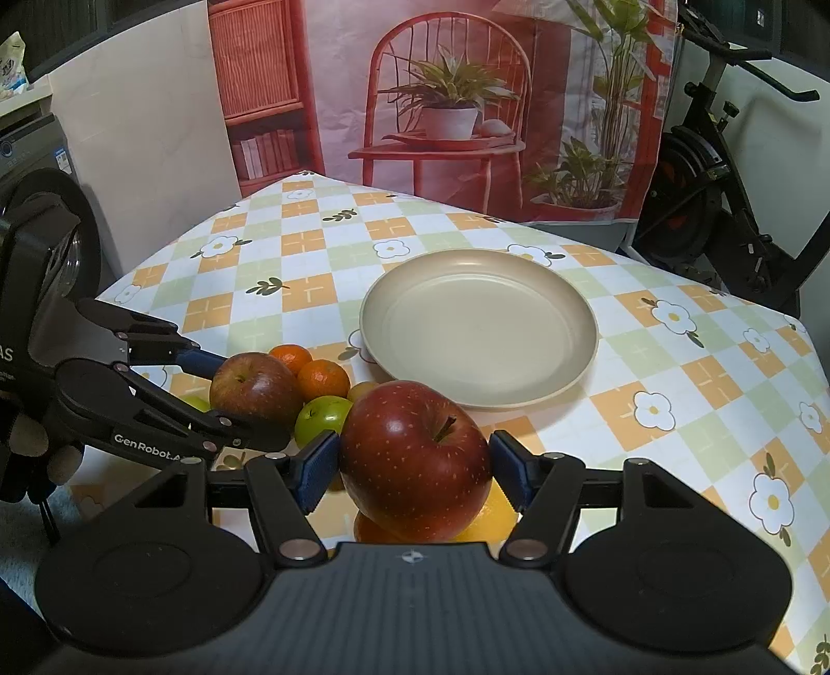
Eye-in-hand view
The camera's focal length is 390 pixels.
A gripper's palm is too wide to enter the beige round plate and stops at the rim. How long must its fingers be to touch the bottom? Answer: 2.0 centimeters.
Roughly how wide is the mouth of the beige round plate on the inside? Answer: 17.8 centimeters.
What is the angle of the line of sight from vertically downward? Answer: 47 degrees.
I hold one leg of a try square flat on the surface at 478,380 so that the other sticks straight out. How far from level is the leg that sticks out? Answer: 90 degrees.
